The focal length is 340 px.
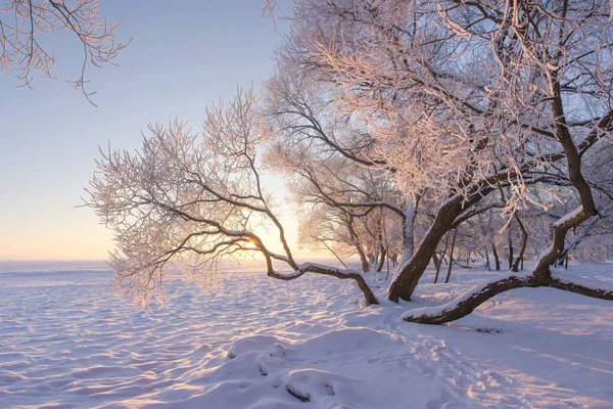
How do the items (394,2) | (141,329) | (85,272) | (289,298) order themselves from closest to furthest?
(394,2) → (141,329) → (289,298) → (85,272)

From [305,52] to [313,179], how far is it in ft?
13.6

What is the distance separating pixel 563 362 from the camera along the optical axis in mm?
4391

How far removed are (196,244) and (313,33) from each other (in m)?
5.44

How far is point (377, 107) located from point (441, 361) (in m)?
3.48

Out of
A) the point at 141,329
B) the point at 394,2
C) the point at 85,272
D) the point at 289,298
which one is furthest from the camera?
the point at 85,272

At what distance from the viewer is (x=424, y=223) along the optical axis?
16891 mm

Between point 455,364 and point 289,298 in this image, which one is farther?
point 289,298

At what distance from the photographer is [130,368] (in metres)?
5.20

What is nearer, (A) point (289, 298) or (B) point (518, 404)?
(B) point (518, 404)

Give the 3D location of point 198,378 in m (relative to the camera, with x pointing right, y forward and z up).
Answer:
(-1.39, 4.39, -2.25)

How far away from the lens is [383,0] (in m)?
4.47

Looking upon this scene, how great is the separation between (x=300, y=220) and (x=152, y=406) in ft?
55.4

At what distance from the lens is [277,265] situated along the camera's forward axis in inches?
2096

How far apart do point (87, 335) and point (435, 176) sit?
7.70 metres

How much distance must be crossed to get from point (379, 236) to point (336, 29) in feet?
53.7

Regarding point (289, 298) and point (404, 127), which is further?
point (289, 298)

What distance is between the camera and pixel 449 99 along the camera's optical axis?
3137mm

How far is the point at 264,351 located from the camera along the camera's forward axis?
197 inches

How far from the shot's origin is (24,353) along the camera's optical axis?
600cm

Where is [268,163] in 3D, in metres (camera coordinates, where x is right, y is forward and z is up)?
(-1.22, 10.80, 1.31)

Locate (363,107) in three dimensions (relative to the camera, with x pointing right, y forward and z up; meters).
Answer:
(0.66, 3.97, 1.13)

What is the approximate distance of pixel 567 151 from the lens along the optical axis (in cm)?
371
